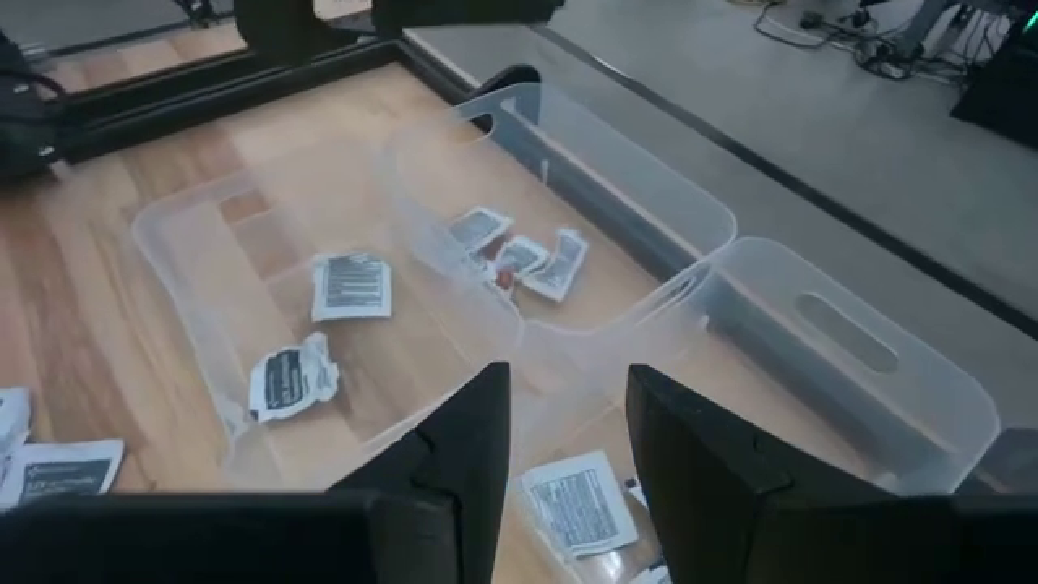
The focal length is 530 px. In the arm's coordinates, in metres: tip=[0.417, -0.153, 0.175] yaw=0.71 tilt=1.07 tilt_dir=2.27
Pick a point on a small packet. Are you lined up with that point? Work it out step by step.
Small packet: at (354, 274)
Spot straight below the gripper: below the image
Error right in the image ≈ -0.117 m
Error up in the image ≈ 0.183 m
Image right, in the arm's axes = (cos(yaw), sin(yaw)) = (cos(0.71), sin(0.71)) = (0.758, 0.652)
Image up, in the arm's axes = (-sin(yaw), cos(yaw)) = (-0.652, 0.758)
Move = error right * image right + error up * image up = -0.117 * (0.758, 0.652) + 0.183 * (-0.652, 0.758) = (-0.208, 0.062) m
Goal = tip + move = (0.417, -0.153) + (-0.208, 0.062) = (0.209, -0.091) m
Length of the move = sqrt((-0.208)^2 + 0.062^2) = 0.217 m
Lined up (within 0.02 m)? 0.217 >= 0.02, so no
